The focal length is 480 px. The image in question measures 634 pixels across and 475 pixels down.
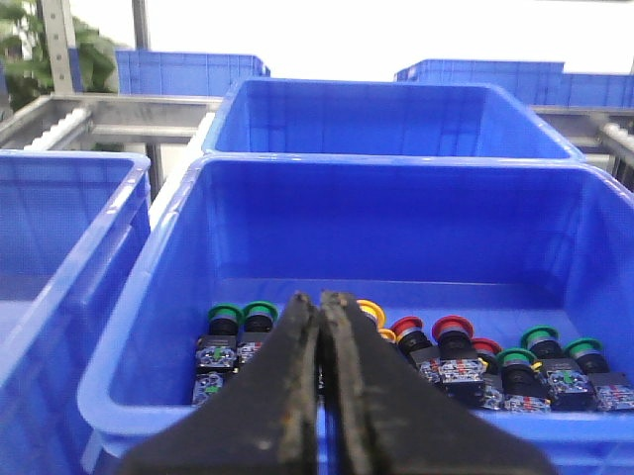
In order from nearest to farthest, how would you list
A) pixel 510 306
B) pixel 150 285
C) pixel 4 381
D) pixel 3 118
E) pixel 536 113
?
pixel 4 381 → pixel 150 285 → pixel 510 306 → pixel 3 118 → pixel 536 113

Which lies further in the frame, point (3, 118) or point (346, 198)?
point (3, 118)

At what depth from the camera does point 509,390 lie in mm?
431

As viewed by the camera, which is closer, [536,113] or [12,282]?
[12,282]

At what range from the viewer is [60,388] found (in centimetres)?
33.4

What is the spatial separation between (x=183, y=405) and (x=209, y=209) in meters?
0.195

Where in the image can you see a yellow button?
(371, 312)

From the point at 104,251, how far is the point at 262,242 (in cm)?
20.4

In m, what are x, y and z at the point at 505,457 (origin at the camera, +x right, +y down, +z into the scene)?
(0.022, 0.028, 0.057)

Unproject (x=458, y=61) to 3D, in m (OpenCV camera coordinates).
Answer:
(0.437, -0.479, 1.523)

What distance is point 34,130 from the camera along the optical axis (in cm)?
106.7

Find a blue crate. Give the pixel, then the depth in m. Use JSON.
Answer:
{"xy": [396, 166], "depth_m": 0.511}

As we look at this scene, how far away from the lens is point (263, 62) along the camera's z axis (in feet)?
5.234

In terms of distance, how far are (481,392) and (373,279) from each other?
205 millimetres

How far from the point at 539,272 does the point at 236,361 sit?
371mm

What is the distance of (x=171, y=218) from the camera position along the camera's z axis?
0.403 metres

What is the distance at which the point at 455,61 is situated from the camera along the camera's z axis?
152.3 cm

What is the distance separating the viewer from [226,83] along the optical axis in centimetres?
150.7

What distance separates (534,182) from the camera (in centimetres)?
52.3
